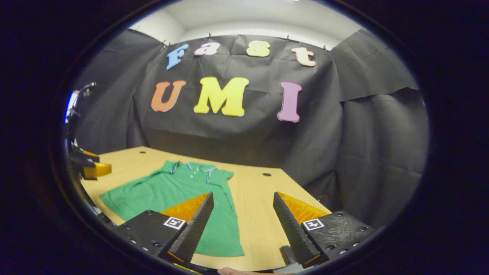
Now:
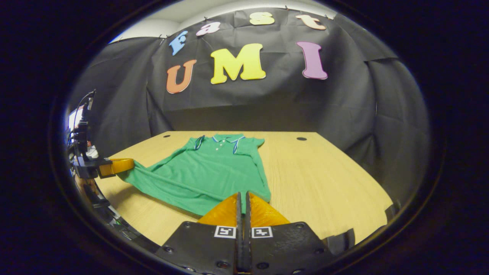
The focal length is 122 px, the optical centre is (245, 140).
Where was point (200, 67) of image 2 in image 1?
[188, 90]
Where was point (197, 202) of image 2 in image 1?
hidden
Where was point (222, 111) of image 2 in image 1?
[198, 140]
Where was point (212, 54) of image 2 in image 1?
[201, 80]
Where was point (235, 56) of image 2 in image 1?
[221, 88]
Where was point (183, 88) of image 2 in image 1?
[167, 109]
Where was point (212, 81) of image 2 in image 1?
[195, 109]
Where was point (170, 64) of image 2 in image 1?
[161, 78]
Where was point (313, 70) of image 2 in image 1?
[288, 113]
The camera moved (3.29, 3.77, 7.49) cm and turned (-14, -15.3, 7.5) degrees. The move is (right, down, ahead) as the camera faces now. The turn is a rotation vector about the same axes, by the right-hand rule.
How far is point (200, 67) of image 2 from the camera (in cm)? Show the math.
Same point in image 1: (188, 90)
Lens distortion: too large to triangulate
Depth by eye ≈ 68.4 cm
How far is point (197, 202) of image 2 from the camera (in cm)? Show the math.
Same point in image 1: hidden, so can't triangulate
Depth by eye ≈ 21.7 cm
